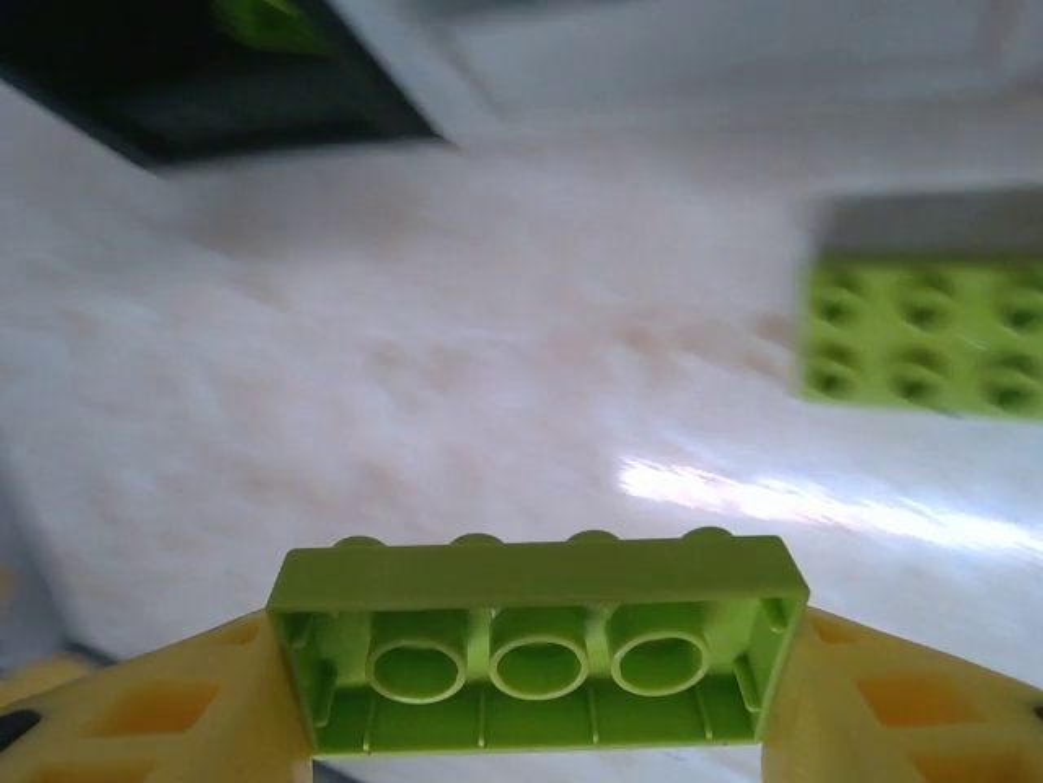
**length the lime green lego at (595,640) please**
6.4 cm end to end.

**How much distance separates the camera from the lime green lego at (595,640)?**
8.6 cm or so.

